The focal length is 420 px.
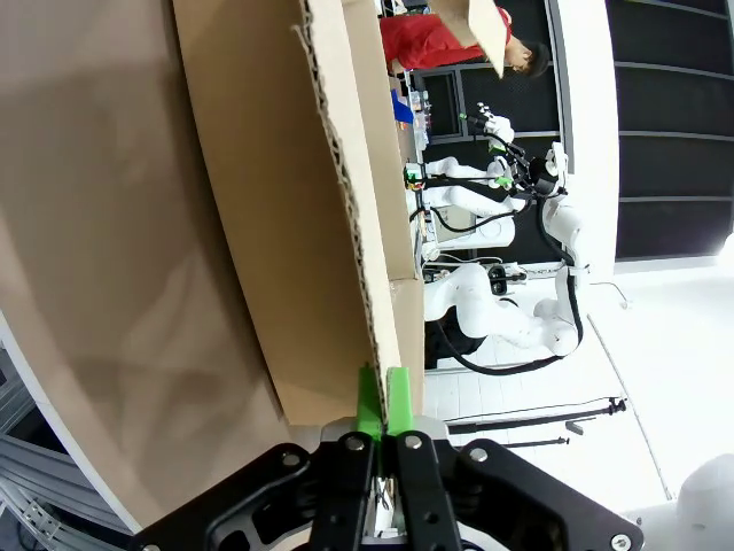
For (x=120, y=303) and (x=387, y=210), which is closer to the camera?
(x=120, y=303)

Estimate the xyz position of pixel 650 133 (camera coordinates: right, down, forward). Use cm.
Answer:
(339.7, -176.9, 392.3)

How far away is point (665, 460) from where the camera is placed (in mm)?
2389

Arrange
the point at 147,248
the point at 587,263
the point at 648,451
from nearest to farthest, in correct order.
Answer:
the point at 147,248
the point at 587,263
the point at 648,451

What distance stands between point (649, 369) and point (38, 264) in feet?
14.114

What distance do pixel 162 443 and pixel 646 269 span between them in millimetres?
5931

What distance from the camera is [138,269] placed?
0.178 metres

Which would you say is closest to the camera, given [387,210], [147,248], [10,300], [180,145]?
[10,300]

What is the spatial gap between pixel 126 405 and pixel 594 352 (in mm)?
4344

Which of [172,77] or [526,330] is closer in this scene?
[172,77]

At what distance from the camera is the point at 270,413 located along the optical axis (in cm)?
29.1

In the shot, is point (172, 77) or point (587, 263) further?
point (587, 263)

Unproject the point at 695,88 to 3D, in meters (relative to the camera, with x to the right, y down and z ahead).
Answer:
(3.978, -2.331, 3.473)

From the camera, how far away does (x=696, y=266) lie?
4.445 m

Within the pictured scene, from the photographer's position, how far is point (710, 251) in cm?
437.1

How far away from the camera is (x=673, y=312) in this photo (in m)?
3.820

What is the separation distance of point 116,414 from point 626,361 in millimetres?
4280

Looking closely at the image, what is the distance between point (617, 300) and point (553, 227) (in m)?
4.178

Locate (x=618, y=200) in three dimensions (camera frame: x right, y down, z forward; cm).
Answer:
(313.1, -101.2, 443.8)

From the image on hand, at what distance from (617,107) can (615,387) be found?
312.0 cm

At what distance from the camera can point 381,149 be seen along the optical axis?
48.0 cm

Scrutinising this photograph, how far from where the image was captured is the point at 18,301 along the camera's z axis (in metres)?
0.110

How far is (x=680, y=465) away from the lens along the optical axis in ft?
7.544
